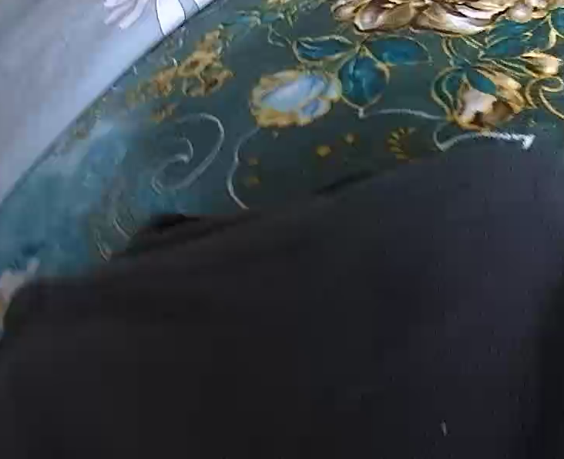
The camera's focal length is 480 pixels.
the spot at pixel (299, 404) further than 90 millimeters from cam yes
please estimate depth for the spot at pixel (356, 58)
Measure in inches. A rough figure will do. roughly 14 inches
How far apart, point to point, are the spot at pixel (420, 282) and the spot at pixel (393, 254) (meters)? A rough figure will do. roughly 0.02 meters
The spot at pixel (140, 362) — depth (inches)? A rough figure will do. roughly 9 inches
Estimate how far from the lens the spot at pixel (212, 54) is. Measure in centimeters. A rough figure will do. roughly 45 centimeters
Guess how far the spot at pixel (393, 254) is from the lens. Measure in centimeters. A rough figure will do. roughly 21 centimeters
